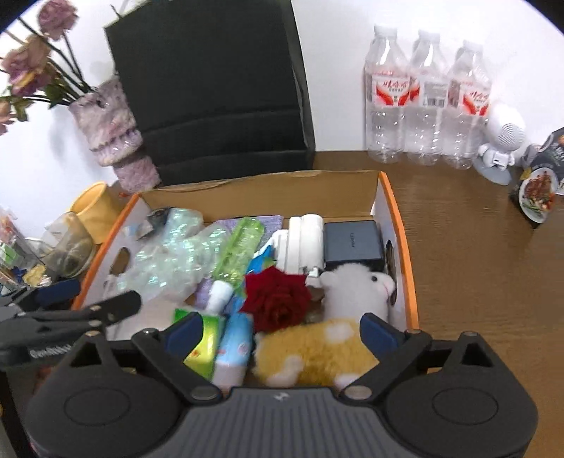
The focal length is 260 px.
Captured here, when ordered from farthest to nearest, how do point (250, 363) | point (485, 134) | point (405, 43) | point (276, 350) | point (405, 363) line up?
point (485, 134) > point (405, 43) > point (250, 363) > point (276, 350) > point (405, 363)

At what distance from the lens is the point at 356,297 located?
0.202 m

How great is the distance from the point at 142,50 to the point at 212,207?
0.819 feet

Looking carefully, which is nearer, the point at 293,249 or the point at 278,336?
the point at 278,336

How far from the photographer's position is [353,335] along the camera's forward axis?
17.6 centimetres

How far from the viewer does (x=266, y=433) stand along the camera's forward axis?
0.043 m

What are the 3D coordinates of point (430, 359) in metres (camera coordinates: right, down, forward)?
(0.051, 0.037, 0.076)

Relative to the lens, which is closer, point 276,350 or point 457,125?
point 276,350

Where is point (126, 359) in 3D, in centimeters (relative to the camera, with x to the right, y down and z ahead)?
(-5.4, 3.6, 7.3)

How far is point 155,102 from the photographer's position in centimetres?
29.3

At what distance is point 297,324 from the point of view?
0.203m

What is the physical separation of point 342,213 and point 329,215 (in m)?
0.017

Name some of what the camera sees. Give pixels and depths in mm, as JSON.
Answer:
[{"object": "yellow plush", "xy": [317, 352], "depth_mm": 174}, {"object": "blue tube", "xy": [234, 348], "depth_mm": 210}, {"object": "white plush", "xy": [356, 285], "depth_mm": 210}]

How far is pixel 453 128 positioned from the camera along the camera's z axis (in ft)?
1.052

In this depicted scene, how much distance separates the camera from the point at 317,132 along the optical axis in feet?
1.384

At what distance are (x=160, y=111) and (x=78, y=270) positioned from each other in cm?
25.2

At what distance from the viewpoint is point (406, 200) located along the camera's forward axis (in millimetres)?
331

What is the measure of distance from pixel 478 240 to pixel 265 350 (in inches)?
11.40
